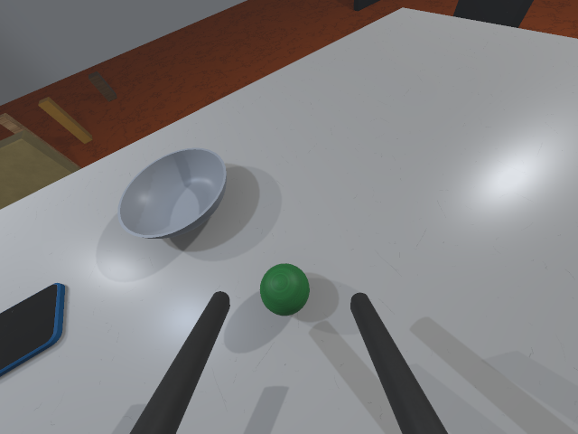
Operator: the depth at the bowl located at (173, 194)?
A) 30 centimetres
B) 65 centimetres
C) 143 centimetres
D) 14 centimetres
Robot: A
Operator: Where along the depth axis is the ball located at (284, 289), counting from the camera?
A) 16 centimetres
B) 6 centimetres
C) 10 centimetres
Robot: A
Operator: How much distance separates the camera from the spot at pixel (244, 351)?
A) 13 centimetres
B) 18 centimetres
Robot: B
